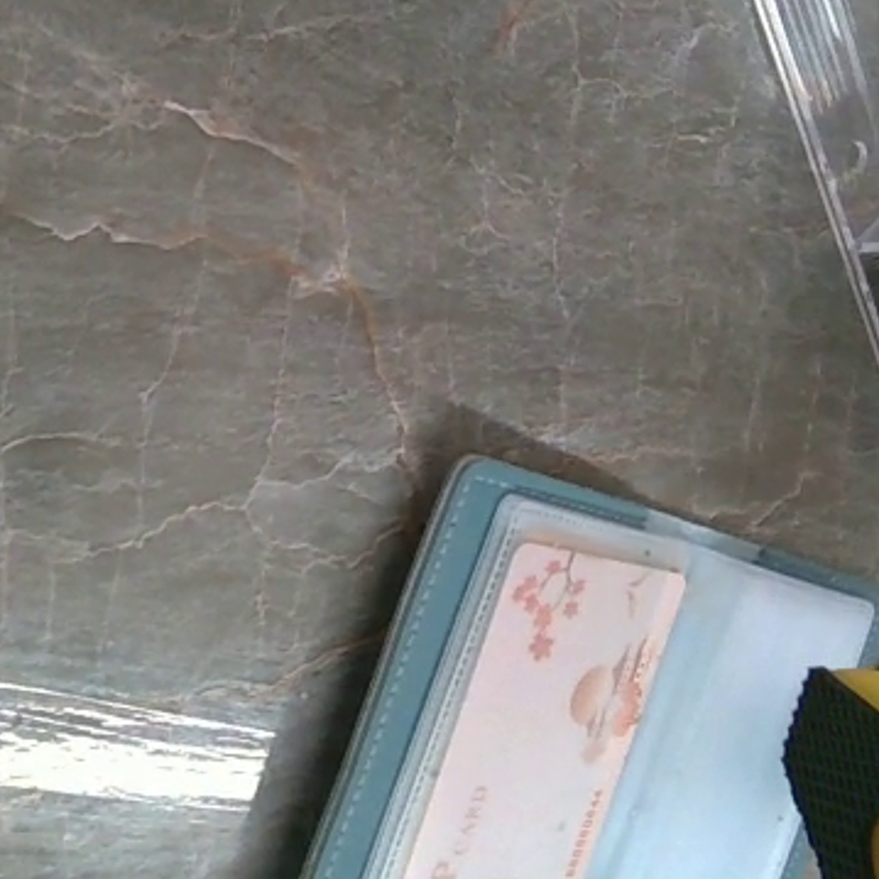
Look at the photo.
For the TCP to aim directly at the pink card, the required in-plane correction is 3.6 centimeters right and 9.9 centimeters down.
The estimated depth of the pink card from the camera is 19.0 centimeters.
